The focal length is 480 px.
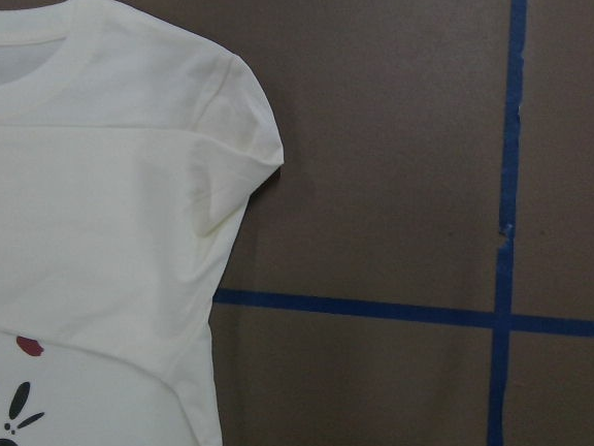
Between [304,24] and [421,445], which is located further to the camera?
[304,24]

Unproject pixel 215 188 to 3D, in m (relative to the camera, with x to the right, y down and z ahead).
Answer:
(-0.055, -0.023, 0.321)

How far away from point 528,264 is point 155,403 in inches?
9.93

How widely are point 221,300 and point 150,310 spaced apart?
0.156 ft

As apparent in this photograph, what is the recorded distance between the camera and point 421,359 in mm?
299

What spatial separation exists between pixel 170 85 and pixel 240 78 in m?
0.05

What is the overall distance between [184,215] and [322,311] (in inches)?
4.41

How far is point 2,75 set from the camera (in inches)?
13.60

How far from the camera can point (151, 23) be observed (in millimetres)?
338

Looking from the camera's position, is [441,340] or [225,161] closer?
[441,340]

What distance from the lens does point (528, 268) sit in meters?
0.30

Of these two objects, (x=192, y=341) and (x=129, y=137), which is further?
(x=129, y=137)

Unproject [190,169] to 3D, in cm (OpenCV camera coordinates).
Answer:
(-7.3, -3.6, 32.4)

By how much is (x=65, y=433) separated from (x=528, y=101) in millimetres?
370

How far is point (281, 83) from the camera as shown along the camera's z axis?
0.33m

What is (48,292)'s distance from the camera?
32.1 cm

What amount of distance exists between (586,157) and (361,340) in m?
0.18

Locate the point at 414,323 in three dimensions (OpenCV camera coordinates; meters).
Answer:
(0.073, 0.063, 0.302)

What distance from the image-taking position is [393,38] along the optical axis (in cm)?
32.1

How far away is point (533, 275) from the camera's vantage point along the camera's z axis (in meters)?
0.30

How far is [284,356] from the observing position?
30.7 cm
